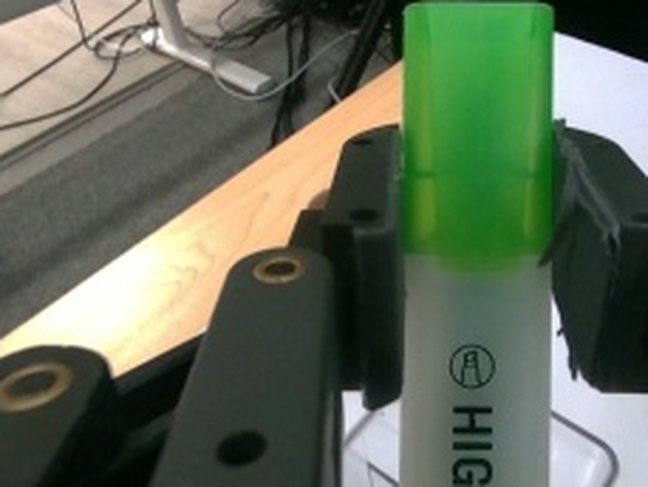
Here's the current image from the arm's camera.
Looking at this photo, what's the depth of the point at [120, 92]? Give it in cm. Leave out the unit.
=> 172.5
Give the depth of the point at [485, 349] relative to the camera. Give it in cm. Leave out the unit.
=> 9.9
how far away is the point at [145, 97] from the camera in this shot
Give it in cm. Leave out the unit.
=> 169.1
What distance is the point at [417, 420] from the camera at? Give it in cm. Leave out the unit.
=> 10.2
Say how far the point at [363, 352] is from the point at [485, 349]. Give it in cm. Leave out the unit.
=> 2.6
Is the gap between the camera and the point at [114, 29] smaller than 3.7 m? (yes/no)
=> Yes.
